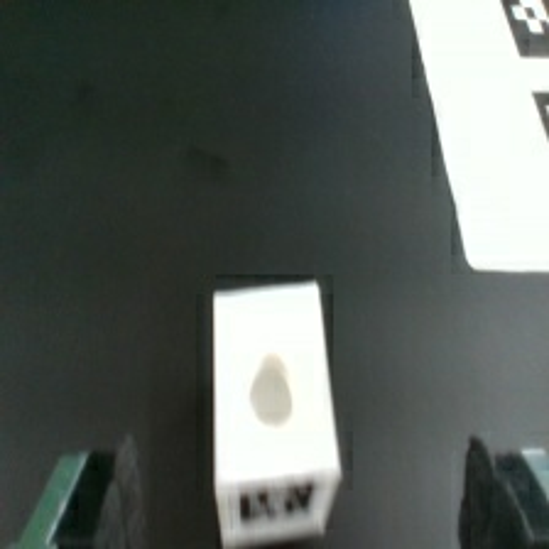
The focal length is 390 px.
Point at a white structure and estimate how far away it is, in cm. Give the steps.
Location: (278, 457)
Edge pixels: (215, 421), (332, 408)
Span in the image = √((332 − 215)² + (421 − 408)²) = 118 px
Physical span ≈ 3.1 cm
Distance = focal length × physical span ÷ span in the image = 390 × 3.1 ÷ 118 = 10.2 cm
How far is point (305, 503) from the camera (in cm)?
11.0
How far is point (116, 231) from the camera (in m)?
0.16
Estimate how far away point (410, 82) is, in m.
0.19
